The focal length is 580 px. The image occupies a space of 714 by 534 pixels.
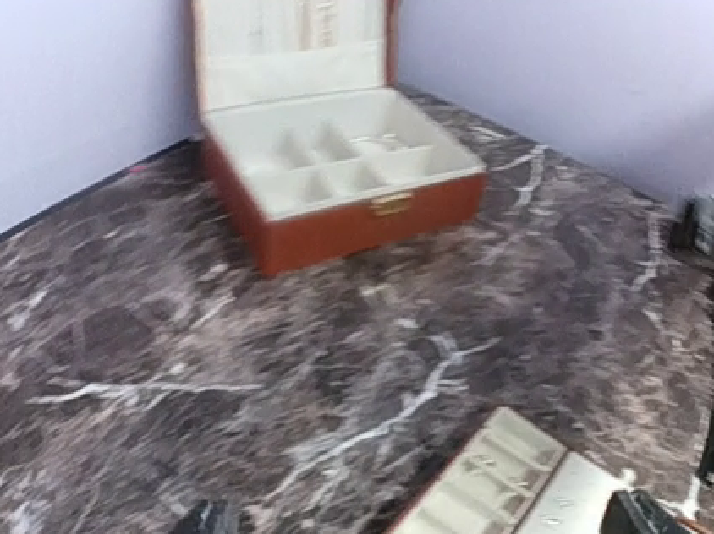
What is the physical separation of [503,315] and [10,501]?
1.328 feet

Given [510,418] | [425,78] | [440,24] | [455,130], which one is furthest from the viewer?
[425,78]

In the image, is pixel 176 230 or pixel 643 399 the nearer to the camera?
pixel 643 399

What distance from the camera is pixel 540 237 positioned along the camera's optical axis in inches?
22.64

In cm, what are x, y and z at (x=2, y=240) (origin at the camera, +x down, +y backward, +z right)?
(-1.9, -48.3, -33.7)

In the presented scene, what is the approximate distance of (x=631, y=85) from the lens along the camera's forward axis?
0.686 metres

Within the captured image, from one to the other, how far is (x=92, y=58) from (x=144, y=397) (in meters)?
0.321

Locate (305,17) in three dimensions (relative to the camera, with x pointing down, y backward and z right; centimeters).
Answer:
(-26.0, -57.1, -5.8)

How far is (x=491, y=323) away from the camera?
0.479m

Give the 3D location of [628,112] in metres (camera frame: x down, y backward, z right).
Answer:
(-0.207, -0.707, 0.367)

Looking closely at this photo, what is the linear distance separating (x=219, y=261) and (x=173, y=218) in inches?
2.90

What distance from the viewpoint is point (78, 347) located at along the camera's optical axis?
0.402 meters

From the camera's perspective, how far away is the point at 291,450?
0.371 m

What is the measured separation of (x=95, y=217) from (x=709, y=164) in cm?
74.1

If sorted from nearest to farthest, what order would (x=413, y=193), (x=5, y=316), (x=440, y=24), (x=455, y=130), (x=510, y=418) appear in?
(x=510, y=418) → (x=5, y=316) → (x=413, y=193) → (x=455, y=130) → (x=440, y=24)

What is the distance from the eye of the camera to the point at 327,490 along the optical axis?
1.152 ft

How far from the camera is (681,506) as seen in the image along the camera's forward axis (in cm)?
35.5

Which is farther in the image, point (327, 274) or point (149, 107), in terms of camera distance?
point (149, 107)

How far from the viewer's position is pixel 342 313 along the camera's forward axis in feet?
1.532

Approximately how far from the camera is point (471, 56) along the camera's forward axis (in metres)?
0.815

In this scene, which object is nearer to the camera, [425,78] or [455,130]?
[455,130]

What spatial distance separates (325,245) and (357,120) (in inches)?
8.25

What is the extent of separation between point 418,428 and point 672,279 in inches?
13.43
